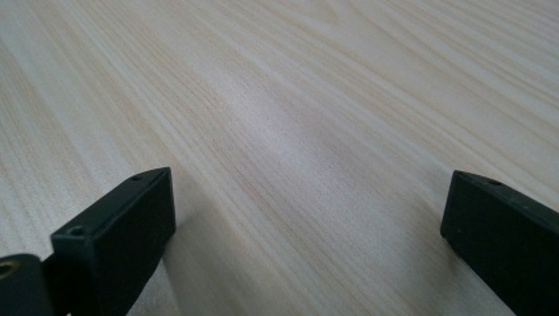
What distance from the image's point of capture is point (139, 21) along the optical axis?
0.485ft

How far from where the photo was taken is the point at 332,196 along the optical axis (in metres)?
0.103

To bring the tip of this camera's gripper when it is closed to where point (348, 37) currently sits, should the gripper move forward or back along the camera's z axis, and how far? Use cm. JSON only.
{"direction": "forward", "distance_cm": 2.9}

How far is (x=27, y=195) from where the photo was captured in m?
0.104

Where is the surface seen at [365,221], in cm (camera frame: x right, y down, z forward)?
(3.0, 2.2, 9.9)

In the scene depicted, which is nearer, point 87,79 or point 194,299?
point 194,299

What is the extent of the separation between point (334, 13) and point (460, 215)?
4.63 inches

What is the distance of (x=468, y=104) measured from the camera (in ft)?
0.401

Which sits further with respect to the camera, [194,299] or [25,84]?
[25,84]

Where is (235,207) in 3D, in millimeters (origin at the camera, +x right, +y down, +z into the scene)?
(-15, 18, 101)

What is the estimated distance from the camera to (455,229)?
3.16 inches

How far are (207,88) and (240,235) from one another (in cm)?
6.6

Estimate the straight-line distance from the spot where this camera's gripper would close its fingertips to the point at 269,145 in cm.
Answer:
1.7

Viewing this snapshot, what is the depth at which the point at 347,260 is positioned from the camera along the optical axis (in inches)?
3.66

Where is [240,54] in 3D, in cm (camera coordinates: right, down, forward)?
(-1.8, -4.9, 13.6)

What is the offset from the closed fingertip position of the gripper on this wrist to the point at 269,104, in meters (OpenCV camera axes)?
(-0.013, -0.029, 0.010)

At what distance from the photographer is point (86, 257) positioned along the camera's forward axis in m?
0.048

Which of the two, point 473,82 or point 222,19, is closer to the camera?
point 473,82

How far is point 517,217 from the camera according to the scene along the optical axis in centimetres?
6.3

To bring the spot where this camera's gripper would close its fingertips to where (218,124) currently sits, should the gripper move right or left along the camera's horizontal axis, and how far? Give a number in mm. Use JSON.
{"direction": "left", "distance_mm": 34}

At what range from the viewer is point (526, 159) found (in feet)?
0.360

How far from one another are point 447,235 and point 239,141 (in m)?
0.080

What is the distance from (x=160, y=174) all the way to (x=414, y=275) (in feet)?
0.272

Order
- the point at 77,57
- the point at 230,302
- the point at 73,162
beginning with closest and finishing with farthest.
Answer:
the point at 230,302 < the point at 73,162 < the point at 77,57

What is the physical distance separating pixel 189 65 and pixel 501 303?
148 millimetres

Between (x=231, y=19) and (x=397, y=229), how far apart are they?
0.417 feet

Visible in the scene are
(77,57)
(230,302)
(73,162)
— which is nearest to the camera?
(230,302)
